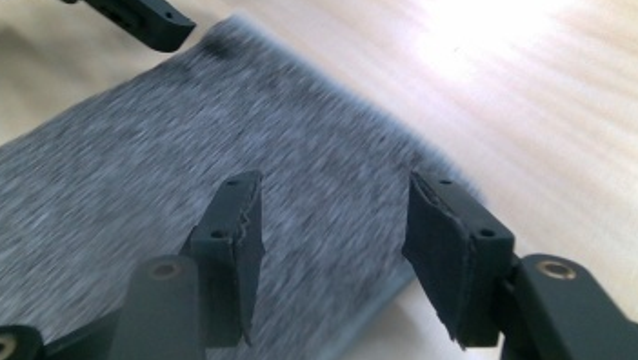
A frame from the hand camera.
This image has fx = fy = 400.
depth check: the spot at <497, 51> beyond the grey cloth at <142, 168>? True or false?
True.
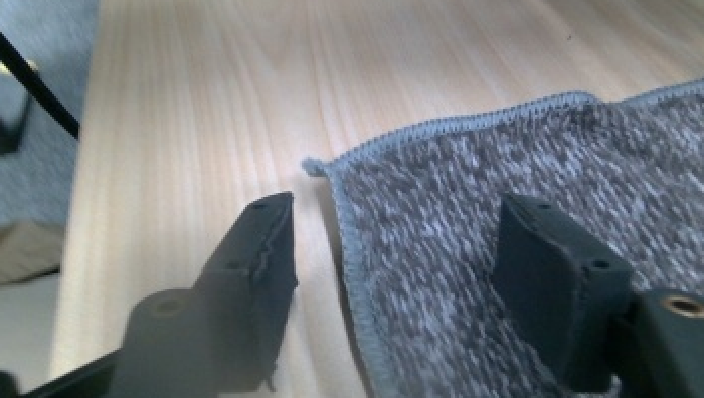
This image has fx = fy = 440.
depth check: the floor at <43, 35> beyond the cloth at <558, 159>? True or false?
True.
